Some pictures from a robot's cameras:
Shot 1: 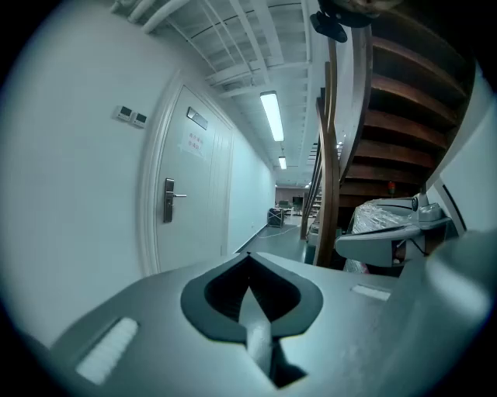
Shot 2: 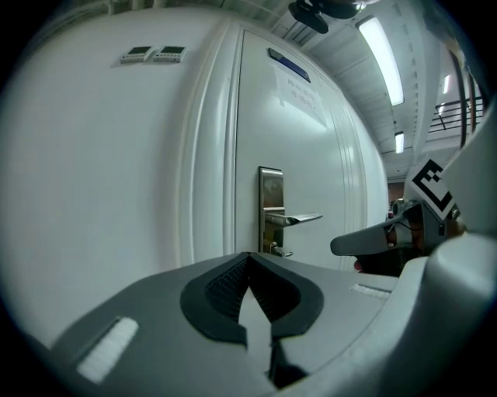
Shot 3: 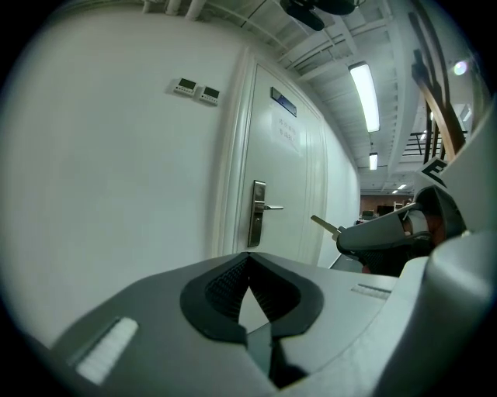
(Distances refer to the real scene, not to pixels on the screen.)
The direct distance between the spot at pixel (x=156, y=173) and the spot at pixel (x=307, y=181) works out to 0.93 m.
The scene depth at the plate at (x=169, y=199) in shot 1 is 0.79 m.
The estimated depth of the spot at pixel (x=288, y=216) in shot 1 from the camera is 4.38 m.
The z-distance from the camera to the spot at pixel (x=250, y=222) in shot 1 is 2.49 m.
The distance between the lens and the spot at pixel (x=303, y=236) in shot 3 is 0.86 m.
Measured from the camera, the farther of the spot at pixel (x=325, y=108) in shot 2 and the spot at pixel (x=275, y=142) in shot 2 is the spot at pixel (x=325, y=108) in shot 2.
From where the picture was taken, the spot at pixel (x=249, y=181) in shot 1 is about 2.31 m away.
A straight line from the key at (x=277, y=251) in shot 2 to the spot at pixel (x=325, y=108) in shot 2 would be 0.73 m long.
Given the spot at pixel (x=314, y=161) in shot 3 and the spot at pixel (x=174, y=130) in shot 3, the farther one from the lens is the spot at pixel (x=314, y=161) in shot 3.
